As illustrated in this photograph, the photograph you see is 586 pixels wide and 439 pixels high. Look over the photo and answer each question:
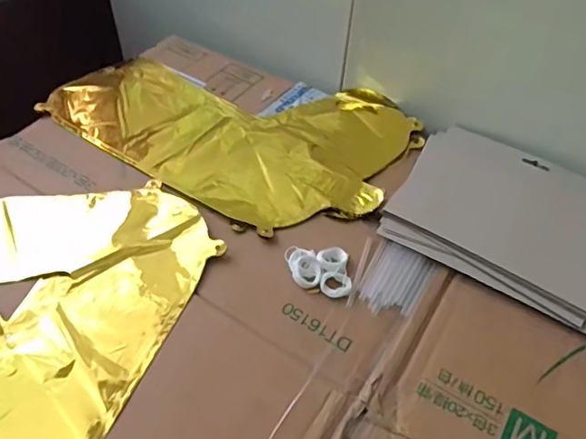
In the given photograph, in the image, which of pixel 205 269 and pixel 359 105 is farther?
pixel 359 105

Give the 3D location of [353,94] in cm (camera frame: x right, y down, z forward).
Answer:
(7.4, -15.7, 65.6)

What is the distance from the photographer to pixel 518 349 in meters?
0.435

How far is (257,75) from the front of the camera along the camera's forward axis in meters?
0.678

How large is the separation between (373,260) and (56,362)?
283 mm

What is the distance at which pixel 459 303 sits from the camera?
0.461 m

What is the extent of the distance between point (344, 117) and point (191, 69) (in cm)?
22.3

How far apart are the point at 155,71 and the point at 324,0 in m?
0.522

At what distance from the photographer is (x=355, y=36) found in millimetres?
719

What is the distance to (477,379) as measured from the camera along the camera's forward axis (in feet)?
1.367

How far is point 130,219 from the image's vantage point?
19.53 inches

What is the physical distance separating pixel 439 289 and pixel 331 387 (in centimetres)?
13.7

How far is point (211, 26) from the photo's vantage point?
104.7 centimetres

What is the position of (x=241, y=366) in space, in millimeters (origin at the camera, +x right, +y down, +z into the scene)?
(-40, 115, 405)

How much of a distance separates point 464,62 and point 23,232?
23.56 inches

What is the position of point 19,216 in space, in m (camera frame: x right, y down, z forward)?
(-0.272, -0.003, 0.498)

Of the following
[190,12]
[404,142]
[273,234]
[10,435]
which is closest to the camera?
[10,435]

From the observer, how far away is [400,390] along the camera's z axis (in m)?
0.406

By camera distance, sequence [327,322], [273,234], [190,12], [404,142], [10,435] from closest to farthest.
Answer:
[10,435]
[327,322]
[273,234]
[404,142]
[190,12]

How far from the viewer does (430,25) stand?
728mm

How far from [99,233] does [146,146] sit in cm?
12.0

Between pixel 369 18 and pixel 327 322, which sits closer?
pixel 327 322

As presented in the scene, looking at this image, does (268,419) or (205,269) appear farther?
(205,269)
